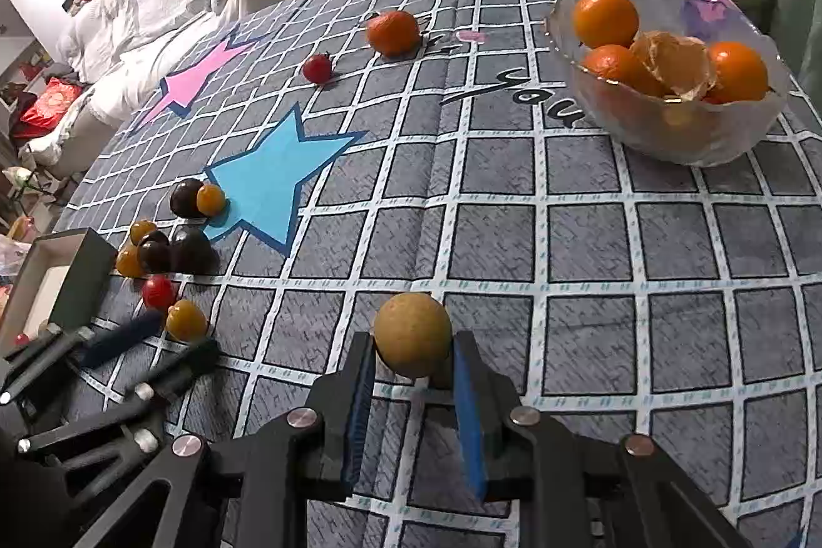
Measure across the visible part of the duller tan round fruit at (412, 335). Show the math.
Real span ≈ 2.6 cm
Opposite edges: (412, 292), (412, 377)
Span in the image = 377 − 292 = 85 px
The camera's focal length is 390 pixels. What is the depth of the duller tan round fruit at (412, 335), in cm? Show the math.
Depth = focal length × real span / span in the image = 390 × 2.6 / 85 = 11.9 cm
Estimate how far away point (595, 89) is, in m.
0.131
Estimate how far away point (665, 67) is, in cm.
12.5
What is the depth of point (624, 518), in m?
0.048
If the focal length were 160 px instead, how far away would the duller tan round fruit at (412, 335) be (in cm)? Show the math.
Depth = focal length × real span / span in the image = 160 × 2.6 / 85 = 4.9 cm
